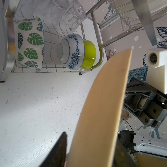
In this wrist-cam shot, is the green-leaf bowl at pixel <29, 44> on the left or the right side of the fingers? left
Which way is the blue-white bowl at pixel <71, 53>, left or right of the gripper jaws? left
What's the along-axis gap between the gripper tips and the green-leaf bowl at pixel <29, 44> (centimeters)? ~13.5 cm
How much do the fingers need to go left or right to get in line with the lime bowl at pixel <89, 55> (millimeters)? right: 12 mm
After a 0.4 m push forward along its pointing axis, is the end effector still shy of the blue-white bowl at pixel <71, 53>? no
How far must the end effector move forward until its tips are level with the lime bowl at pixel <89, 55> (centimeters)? ~28.5 cm
